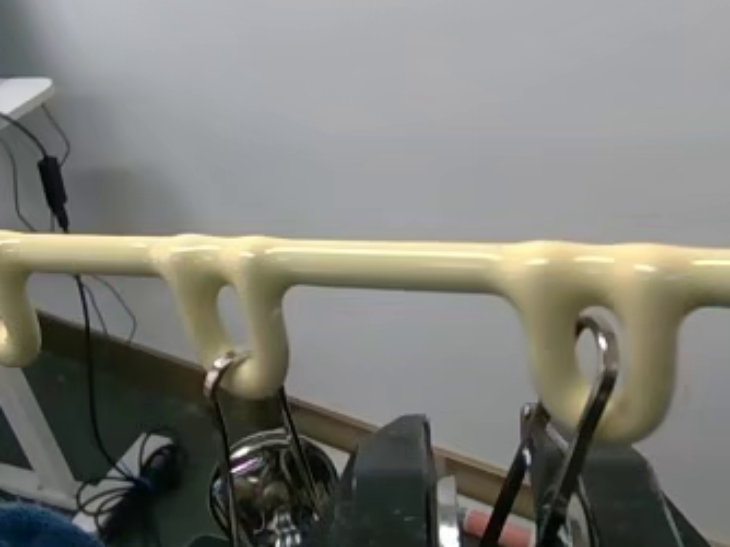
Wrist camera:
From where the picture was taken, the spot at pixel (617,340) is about 8 centimetres away.
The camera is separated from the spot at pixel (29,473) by 127 centimetres.
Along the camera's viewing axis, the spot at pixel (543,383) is 8 centimetres out.
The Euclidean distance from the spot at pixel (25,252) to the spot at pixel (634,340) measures 8 centimetres.
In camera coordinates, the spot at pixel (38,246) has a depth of 11 centimetres.
